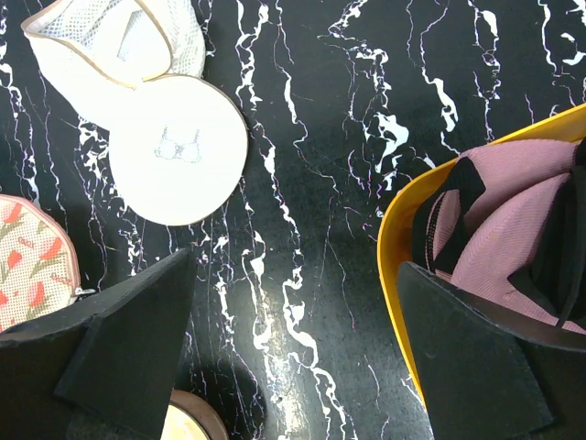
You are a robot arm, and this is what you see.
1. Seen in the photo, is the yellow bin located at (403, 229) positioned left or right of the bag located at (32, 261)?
right
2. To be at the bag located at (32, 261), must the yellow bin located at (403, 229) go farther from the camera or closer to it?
farther
